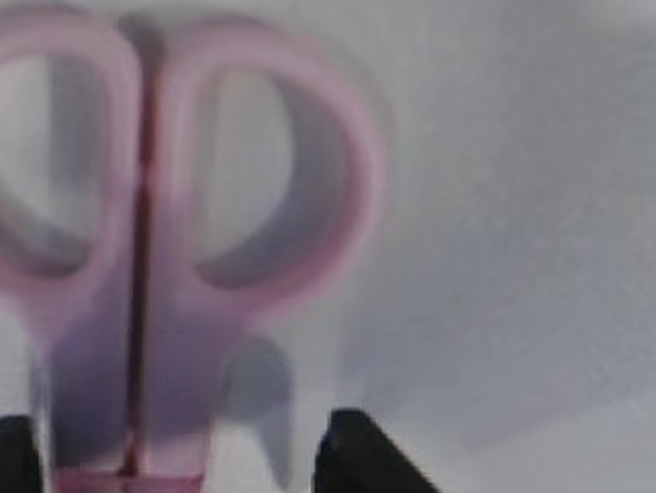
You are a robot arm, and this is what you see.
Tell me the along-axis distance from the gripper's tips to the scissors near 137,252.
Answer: The scissors near 137,252: 0.6 cm.
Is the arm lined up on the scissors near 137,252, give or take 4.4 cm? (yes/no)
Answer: Yes
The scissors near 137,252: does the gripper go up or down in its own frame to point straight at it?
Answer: Move the gripper up.
